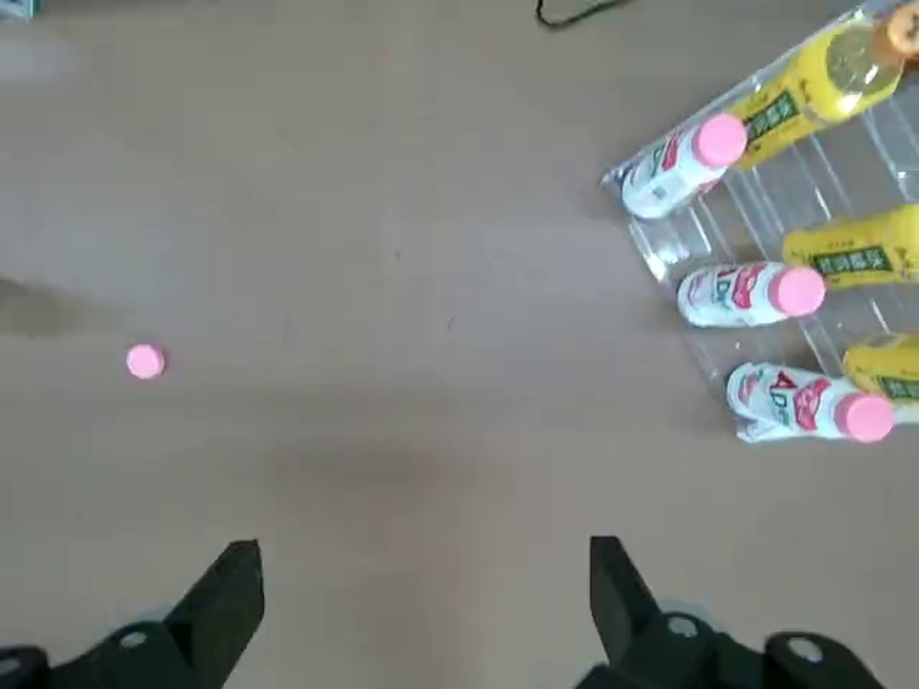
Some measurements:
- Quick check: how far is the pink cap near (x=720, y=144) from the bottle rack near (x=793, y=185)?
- They're about 19.1 centimetres apart.
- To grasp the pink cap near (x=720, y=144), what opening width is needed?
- 4.0 centimetres or so.
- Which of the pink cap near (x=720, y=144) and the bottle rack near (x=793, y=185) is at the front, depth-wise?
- The nearer one is the pink cap.
